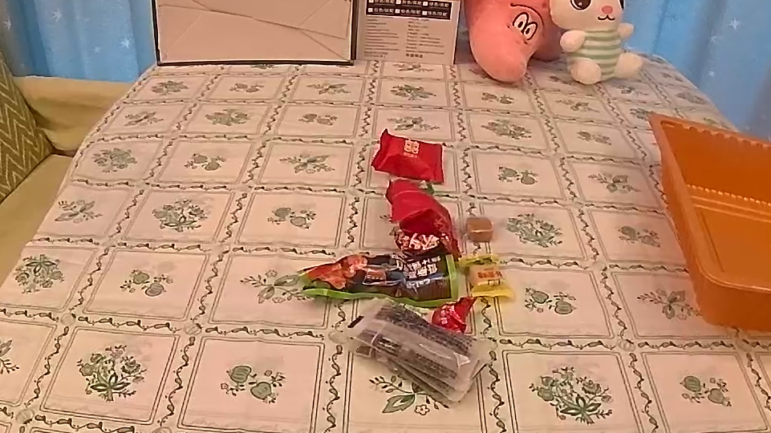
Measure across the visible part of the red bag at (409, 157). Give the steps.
Actual size ≈ 6.1 cm
Endpoints: (377, 149), (442, 166)
Size in the image = √((442 − 377)² + (166 − 149)²) = 67 px
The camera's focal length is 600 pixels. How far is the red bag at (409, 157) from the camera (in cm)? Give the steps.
Depth = focal length × actual size ÷ size in the image = 600 × 6.1 ÷ 67 = 54.6 cm
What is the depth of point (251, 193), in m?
0.501
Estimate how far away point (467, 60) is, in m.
0.782
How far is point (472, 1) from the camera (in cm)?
73.4
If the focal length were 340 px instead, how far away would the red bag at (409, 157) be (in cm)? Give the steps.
Depth = focal length × actual size ÷ size in the image = 340 × 6.1 ÷ 67 = 31.0 cm
